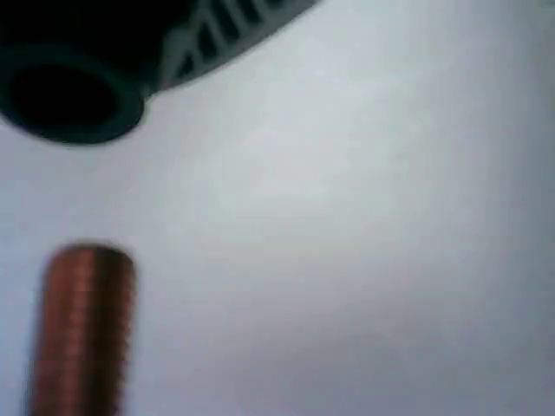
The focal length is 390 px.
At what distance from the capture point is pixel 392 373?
0.246m

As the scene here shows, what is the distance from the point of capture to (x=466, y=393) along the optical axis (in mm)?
242

